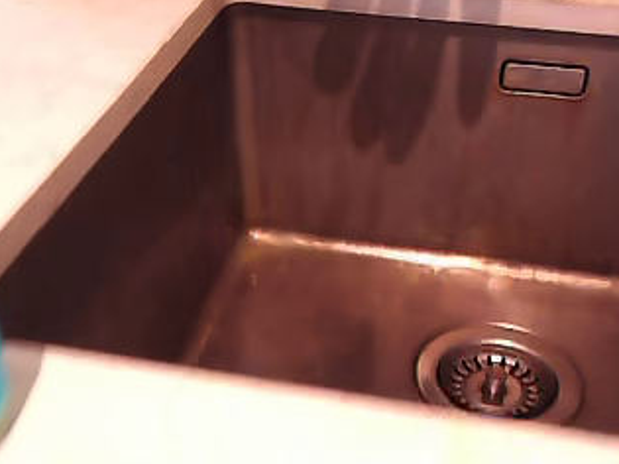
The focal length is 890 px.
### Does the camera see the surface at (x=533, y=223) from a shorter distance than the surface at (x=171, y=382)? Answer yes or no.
No

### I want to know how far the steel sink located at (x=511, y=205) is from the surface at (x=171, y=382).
~17.0 inches

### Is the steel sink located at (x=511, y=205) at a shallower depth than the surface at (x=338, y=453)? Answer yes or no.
No

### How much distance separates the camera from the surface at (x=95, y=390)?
~11.6 inches

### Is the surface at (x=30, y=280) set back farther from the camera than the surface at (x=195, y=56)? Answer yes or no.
No

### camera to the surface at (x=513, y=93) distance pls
~24.9 inches

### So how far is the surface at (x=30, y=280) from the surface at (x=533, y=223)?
~15.8 inches

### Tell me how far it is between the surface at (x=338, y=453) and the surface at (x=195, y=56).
~15.2 inches

